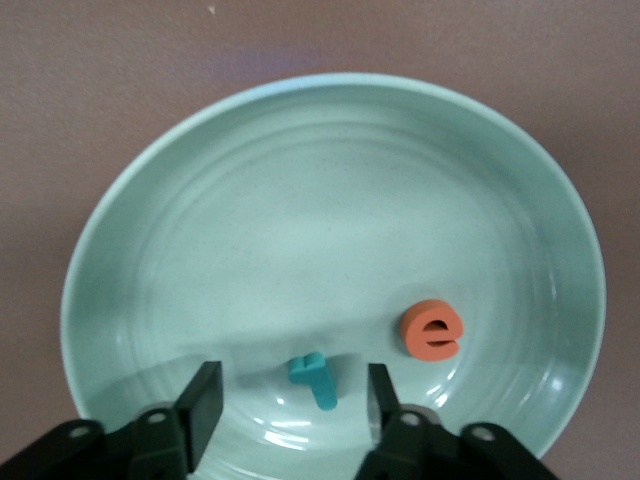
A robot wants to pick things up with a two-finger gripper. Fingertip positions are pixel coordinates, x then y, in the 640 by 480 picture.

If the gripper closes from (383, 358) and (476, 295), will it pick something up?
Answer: Yes

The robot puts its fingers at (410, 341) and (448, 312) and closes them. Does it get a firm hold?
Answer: No

